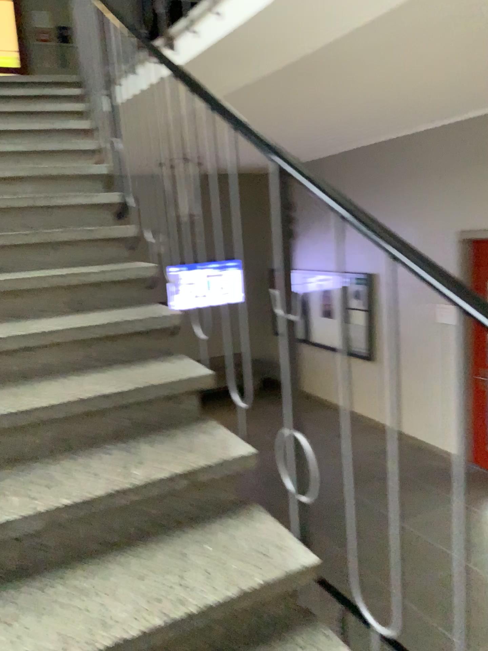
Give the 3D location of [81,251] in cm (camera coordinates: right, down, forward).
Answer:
(-71, -29, 238)

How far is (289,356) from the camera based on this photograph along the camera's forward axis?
131 centimetres

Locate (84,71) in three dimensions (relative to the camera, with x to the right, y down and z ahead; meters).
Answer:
(-0.85, -1.32, 2.91)

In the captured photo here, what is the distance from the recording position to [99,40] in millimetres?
2814

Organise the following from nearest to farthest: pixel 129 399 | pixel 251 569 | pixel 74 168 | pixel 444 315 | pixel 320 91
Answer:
pixel 444 315, pixel 251 569, pixel 129 399, pixel 74 168, pixel 320 91

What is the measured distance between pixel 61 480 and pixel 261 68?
2.59 meters

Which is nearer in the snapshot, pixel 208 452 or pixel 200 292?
pixel 208 452

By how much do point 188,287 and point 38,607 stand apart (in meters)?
1.00

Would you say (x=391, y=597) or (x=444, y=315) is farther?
(x=391, y=597)

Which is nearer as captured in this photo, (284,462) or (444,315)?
(444,315)

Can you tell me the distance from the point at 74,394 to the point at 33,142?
7.01ft

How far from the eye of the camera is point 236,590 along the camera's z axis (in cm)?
117

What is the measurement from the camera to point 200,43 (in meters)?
3.02

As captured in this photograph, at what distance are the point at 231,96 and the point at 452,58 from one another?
54.5 inches

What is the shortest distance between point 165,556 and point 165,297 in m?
0.89

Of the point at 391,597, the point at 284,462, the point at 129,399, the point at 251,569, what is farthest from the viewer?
the point at 129,399

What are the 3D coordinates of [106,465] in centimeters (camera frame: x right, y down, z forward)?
(-36, 39, 144)

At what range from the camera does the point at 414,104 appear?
414 centimetres

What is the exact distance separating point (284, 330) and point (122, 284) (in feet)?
3.61

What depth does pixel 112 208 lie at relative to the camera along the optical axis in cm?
265

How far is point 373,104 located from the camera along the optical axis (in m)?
4.02

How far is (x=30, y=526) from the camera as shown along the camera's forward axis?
1268mm

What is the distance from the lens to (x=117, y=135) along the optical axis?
2.78 m
